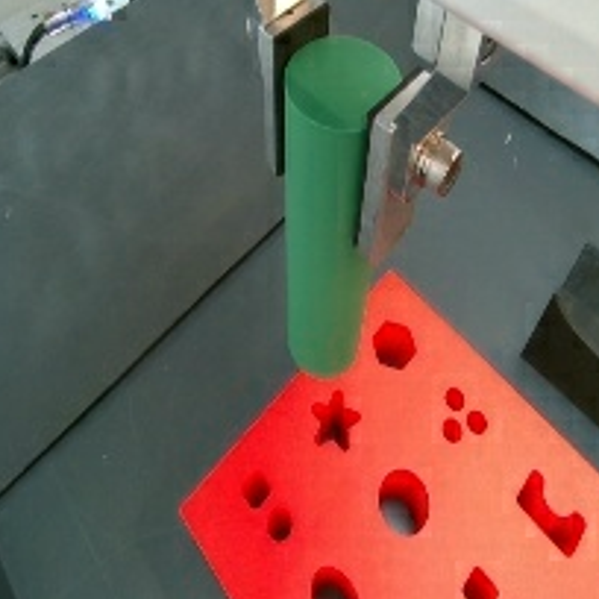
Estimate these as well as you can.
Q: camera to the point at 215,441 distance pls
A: It's 39.8 cm away.
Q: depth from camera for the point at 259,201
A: About 48.3 cm from the camera.
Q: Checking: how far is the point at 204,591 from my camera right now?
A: 34.8 cm, roughly.
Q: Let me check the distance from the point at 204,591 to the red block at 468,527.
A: 19.6 cm or so.
